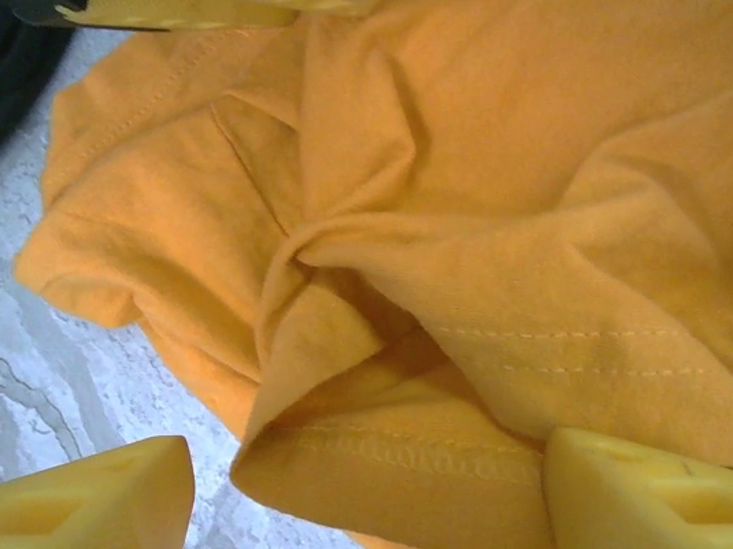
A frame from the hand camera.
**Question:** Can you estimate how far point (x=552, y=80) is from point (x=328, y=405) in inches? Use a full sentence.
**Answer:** Going straight from point (x=328, y=405) to point (x=552, y=80) covers 3.7 in.

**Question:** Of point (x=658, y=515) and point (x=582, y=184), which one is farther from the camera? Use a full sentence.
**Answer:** As for point (x=582, y=184) and point (x=658, y=515), the farther away is point (x=582, y=184).

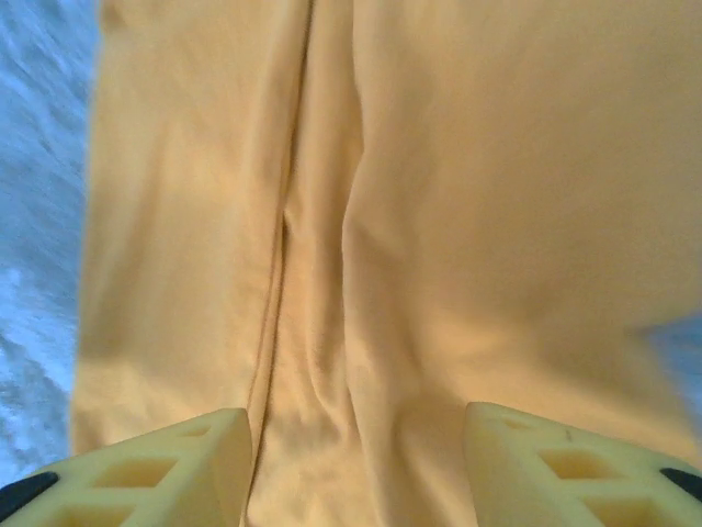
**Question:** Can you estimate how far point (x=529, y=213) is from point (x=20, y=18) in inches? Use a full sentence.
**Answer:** Going straight from point (x=20, y=18) to point (x=529, y=213) covers 12.7 in.

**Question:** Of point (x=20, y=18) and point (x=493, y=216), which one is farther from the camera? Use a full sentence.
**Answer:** As for point (x=493, y=216) and point (x=20, y=18), the farther away is point (x=20, y=18).

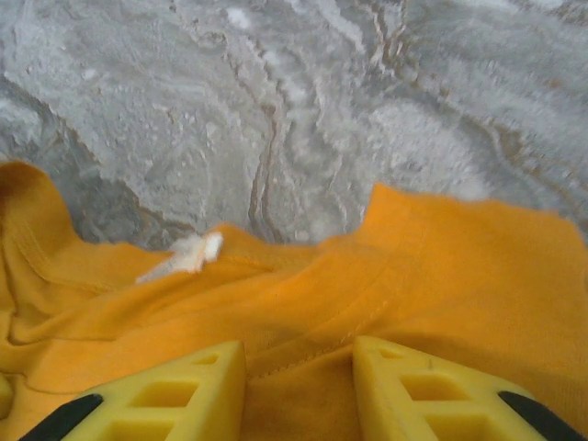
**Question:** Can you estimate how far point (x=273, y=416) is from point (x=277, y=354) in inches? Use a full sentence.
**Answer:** Going straight from point (x=277, y=354) to point (x=273, y=416) covers 0.6 in.

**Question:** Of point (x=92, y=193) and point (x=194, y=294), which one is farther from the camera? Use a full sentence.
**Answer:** As for point (x=194, y=294) and point (x=92, y=193), the farther away is point (x=92, y=193).

